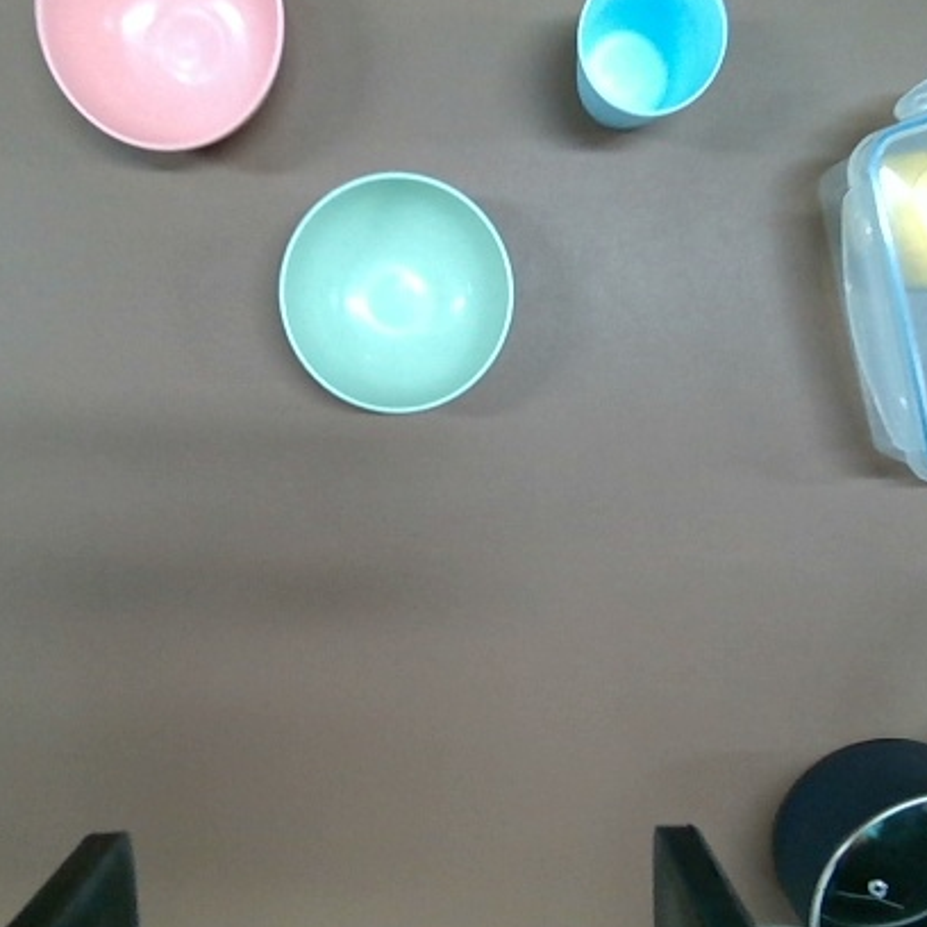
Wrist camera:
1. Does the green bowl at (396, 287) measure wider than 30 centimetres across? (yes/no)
No.
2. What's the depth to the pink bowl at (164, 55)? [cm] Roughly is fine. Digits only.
52
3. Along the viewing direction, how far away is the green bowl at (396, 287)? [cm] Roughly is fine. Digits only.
55
